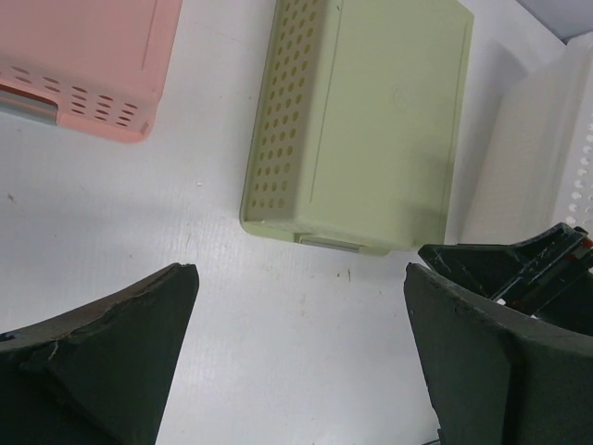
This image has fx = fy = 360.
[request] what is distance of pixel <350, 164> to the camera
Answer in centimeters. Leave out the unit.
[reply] 30.9
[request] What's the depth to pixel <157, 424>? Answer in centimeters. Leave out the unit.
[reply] 11.5
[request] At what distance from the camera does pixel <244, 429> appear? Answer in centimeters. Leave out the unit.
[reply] 35.6
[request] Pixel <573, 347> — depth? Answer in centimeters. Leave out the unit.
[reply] 6.3
